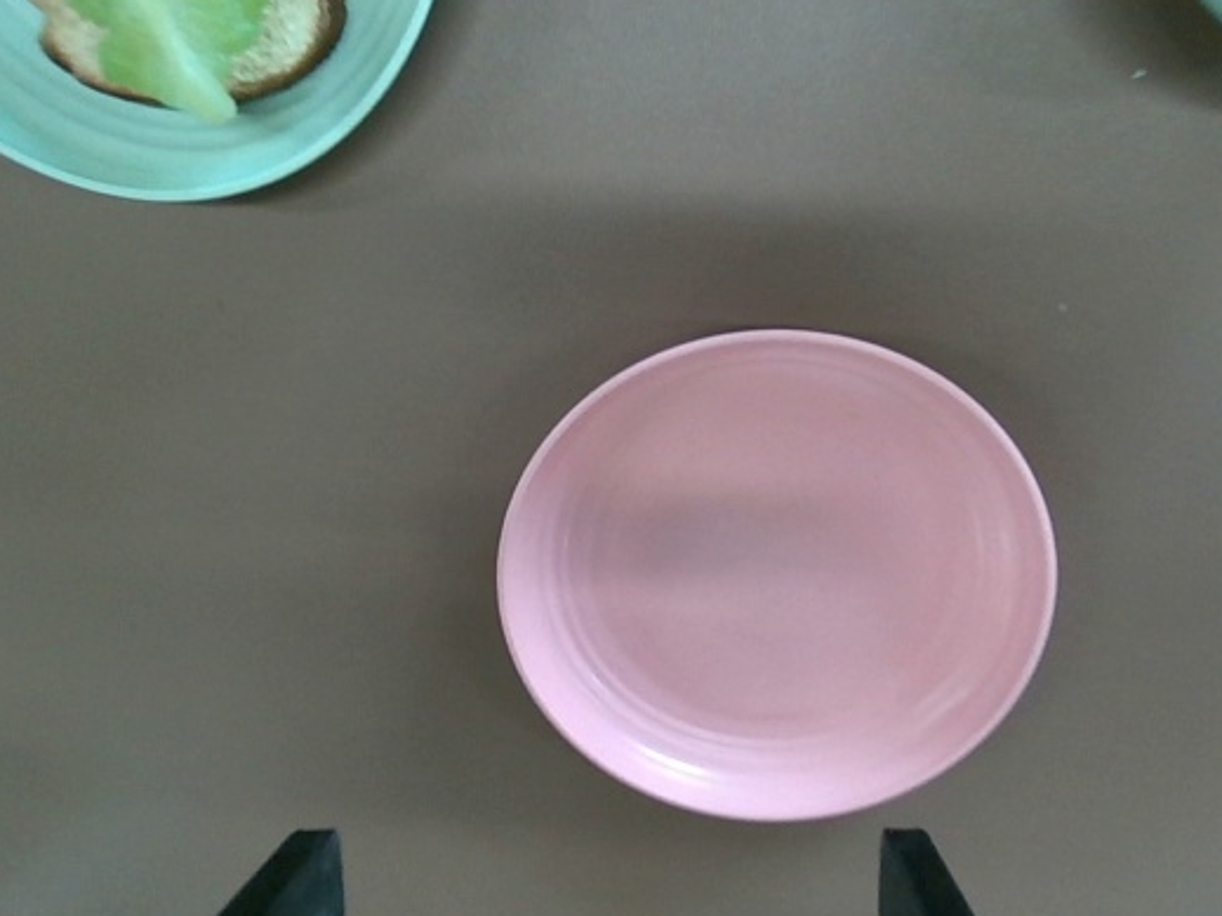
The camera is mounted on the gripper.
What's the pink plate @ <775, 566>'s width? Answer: roughly 19.6 cm
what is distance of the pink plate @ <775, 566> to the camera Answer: Around 34.9 cm.
